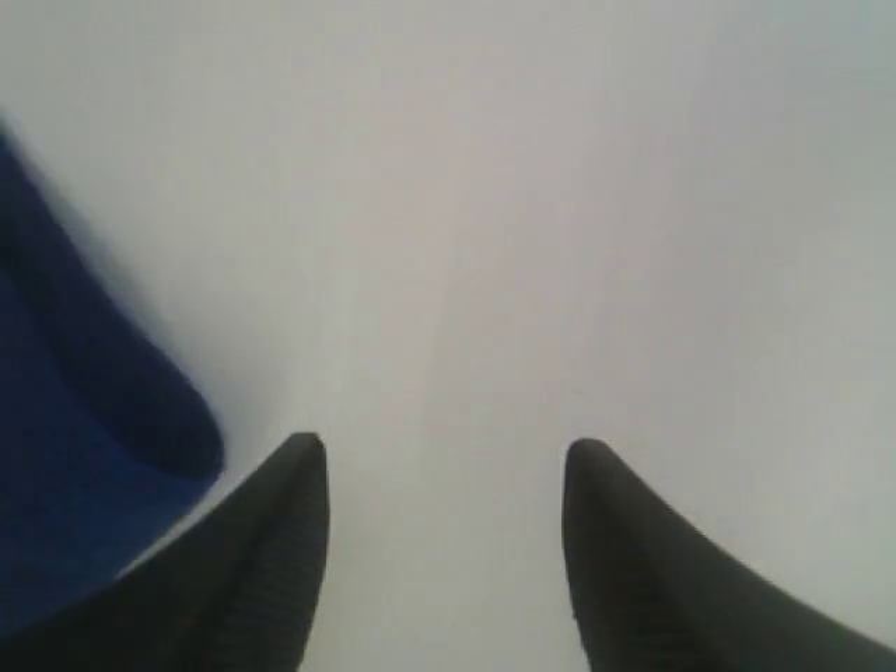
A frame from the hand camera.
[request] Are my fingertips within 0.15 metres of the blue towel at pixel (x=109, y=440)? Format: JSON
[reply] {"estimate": true}
